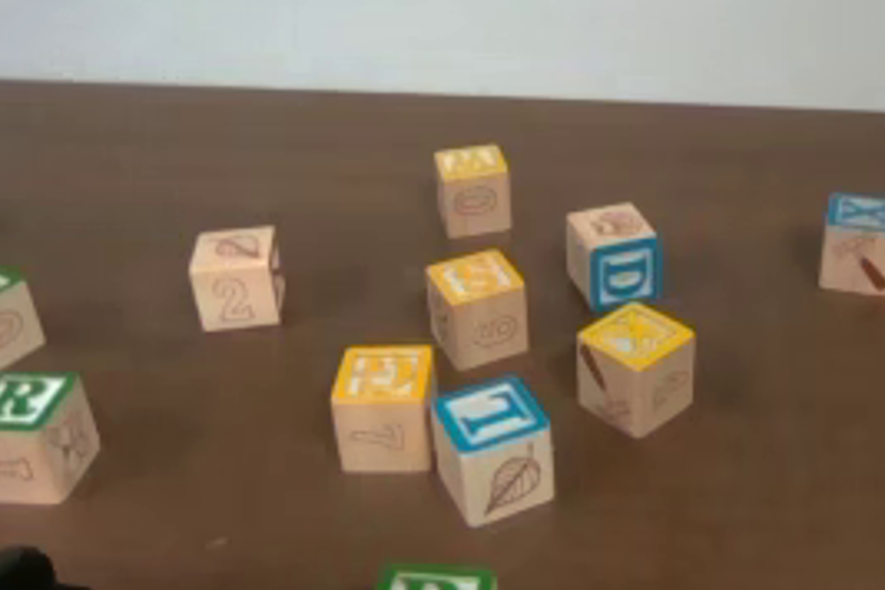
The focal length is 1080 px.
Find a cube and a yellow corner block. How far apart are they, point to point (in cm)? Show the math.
Cube: pixel (24, 425), depth: about 33.8 cm
Yellow corner block: pixel (386, 372), depth: about 35.5 cm
Difference across the image: about 11.2 cm
Depth difference = 35.5 - 33.8 = 1.7 cm
Straight-line distance = sqrt(difference across the image^2 + depth difference^2) = sqrt(11.2^2 + 1.7^2) = 11.3 cm
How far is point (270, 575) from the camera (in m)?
0.324
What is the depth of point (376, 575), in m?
0.323
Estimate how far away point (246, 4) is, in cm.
63.4
